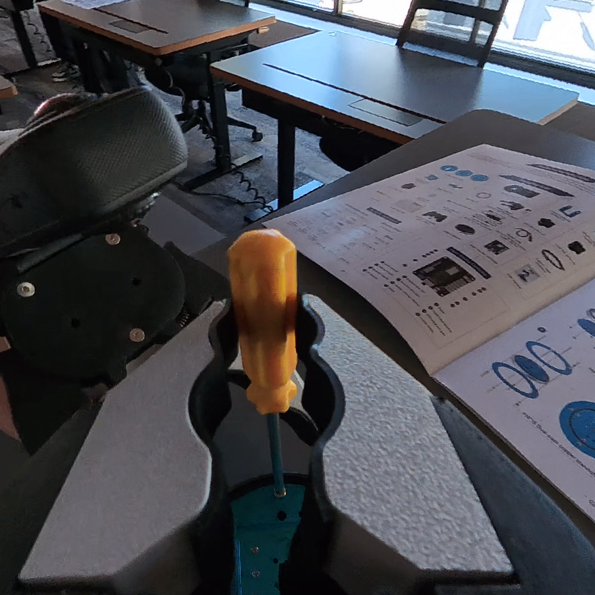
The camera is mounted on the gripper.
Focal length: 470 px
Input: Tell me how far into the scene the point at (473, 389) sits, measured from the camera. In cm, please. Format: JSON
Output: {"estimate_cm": 29}
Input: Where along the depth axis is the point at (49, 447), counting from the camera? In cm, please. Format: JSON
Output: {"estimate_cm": 8}
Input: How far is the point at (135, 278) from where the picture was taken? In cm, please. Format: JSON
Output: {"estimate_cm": 19}
